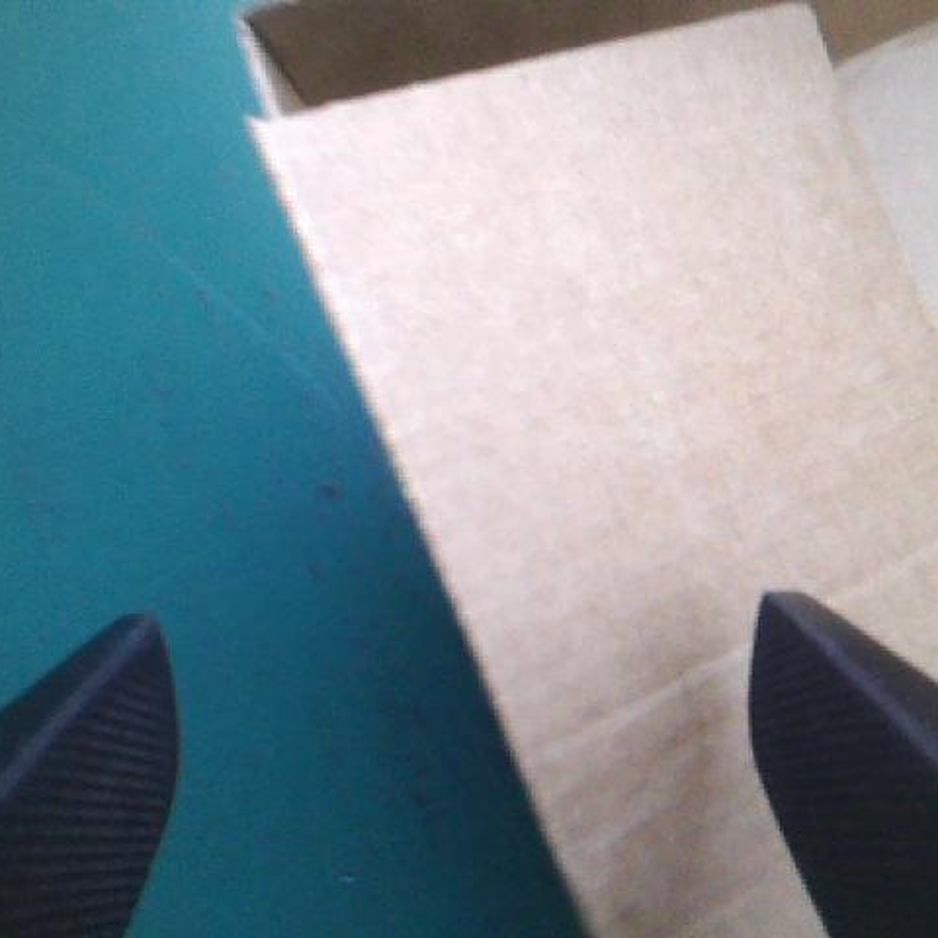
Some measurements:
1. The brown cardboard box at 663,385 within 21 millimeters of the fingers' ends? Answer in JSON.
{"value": false}
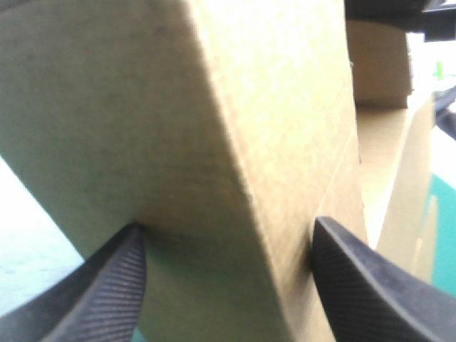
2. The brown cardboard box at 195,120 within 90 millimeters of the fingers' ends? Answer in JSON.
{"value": true}
